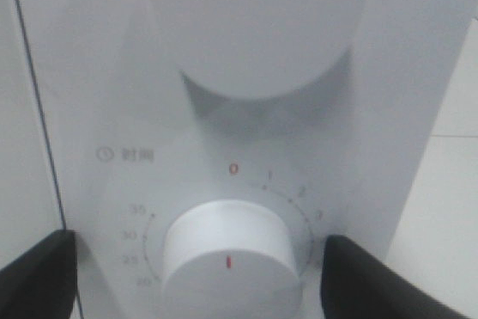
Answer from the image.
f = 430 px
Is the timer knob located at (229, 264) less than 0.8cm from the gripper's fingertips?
No.
